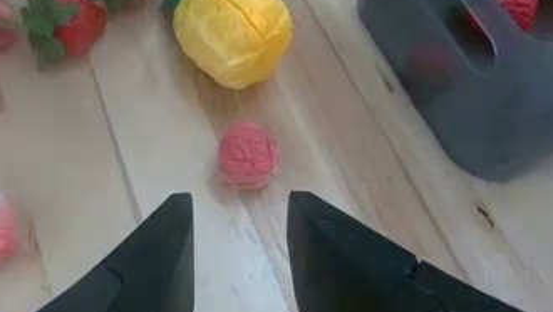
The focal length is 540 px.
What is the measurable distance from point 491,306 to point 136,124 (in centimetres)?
20.0

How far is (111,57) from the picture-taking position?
0.257 m

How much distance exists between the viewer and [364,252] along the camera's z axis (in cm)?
8.1

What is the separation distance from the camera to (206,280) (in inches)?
8.83

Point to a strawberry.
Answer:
(510, 4)

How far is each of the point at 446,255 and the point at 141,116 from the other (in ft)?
0.485

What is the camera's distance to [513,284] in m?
0.254

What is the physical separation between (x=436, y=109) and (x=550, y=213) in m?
0.069

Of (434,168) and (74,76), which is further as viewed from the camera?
(434,168)

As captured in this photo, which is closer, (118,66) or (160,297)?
(160,297)

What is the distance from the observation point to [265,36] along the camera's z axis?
233mm

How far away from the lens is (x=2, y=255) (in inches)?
7.85

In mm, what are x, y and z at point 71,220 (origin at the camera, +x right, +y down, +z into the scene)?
(-86, 27, 221)

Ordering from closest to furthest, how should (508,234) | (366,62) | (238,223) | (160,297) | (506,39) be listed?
(160,297), (506,39), (238,223), (508,234), (366,62)

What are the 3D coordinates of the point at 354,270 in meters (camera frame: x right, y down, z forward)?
(0.010, 0.015, 0.076)

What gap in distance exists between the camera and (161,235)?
0.083 metres

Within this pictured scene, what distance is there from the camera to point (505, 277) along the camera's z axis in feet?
0.835

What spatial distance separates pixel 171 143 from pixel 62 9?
78 mm

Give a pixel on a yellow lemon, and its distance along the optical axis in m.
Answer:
(232, 26), 0.229 m
